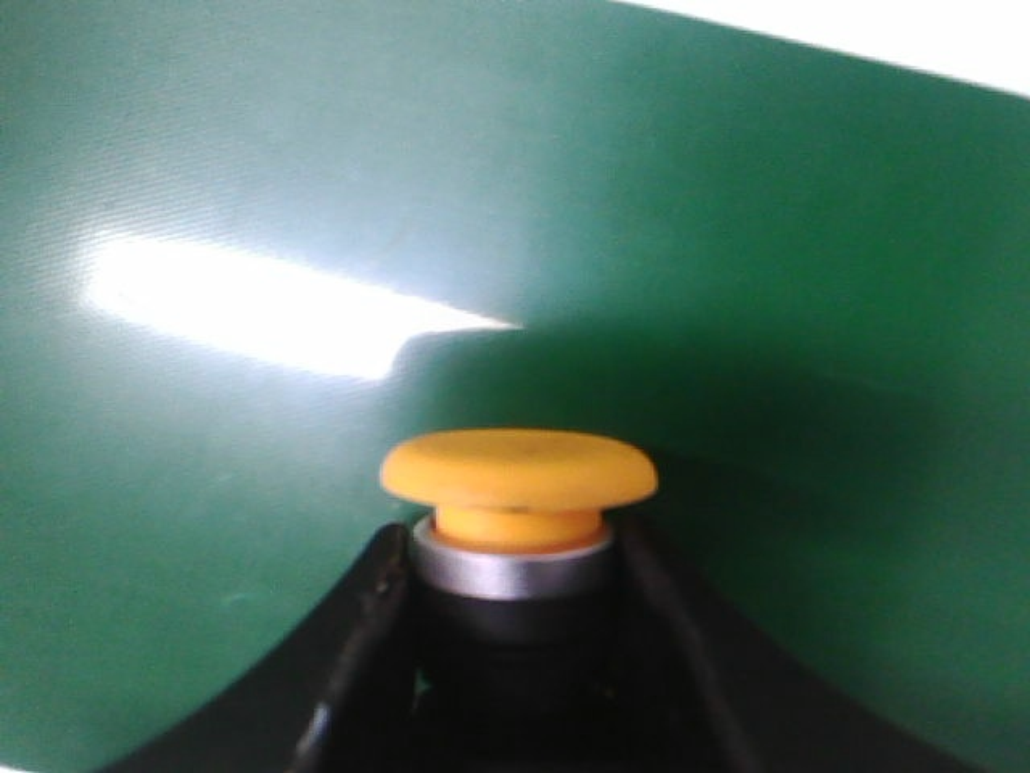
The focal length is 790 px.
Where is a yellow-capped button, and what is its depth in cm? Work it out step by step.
Location: (506, 490)
Edges: (388, 491), (654, 491)
Span in the image = 654 − 388 = 266 px
Actual span ≈ 3.5 cm
Depth = focal length × actual span ÷ span in the image = 790 × 3.5 ÷ 266 = 10.4 cm
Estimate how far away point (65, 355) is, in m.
0.132
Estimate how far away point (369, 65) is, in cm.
13.1
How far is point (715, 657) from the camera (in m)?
0.077
